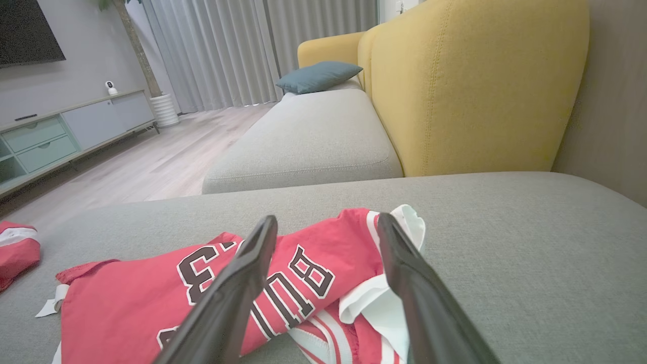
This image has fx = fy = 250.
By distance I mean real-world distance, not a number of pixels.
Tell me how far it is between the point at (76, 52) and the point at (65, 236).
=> 302.4 centimetres.
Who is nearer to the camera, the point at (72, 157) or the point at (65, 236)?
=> The point at (65, 236).
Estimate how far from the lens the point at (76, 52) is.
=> 224.6 centimetres.
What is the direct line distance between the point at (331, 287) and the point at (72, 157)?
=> 266.3 centimetres.
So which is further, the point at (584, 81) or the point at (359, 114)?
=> The point at (359, 114).
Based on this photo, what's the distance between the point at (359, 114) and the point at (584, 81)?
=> 63.7 centimetres.
